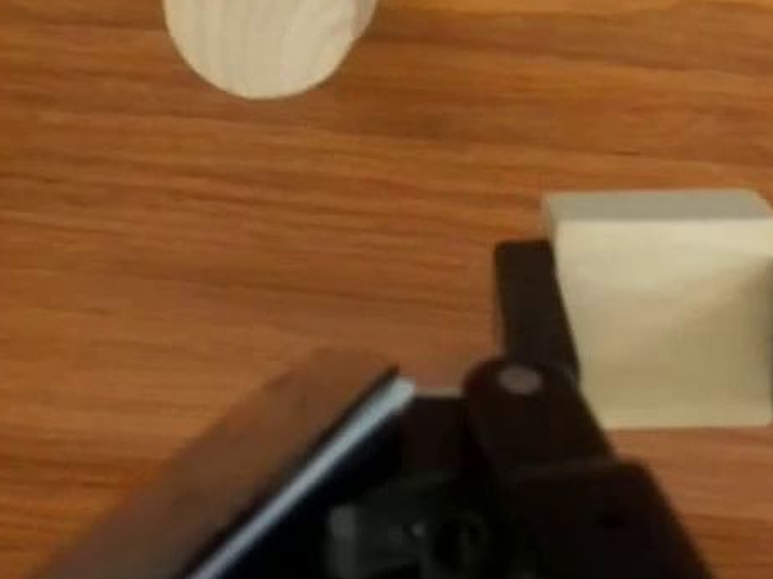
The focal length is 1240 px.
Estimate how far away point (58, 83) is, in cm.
28.6
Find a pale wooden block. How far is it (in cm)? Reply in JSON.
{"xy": [667, 255], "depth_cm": 16.5}
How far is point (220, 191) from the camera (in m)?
0.291
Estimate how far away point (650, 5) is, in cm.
27.5
